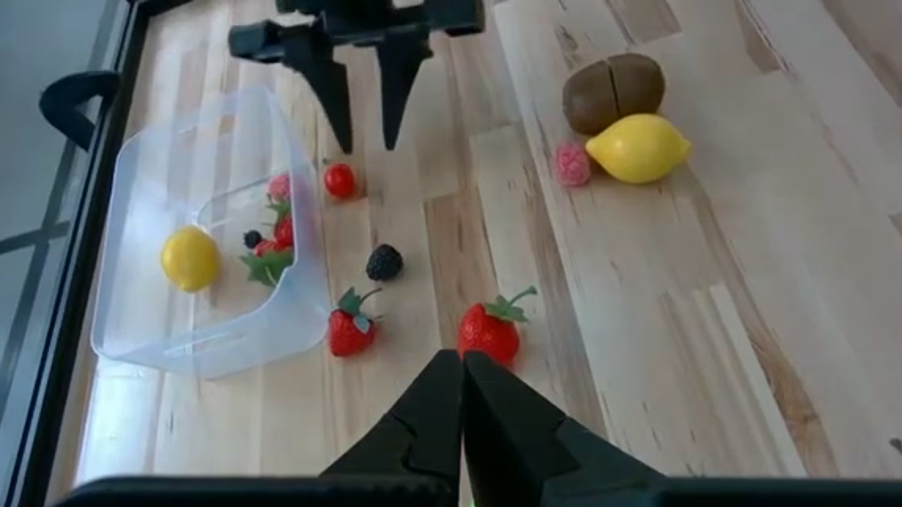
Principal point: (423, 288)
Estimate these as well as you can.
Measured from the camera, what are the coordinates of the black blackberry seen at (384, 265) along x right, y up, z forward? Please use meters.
(-0.026, 0.016, 0.350)
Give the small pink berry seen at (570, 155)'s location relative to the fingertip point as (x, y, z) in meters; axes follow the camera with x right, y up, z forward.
(0.089, 0.108, 0.232)
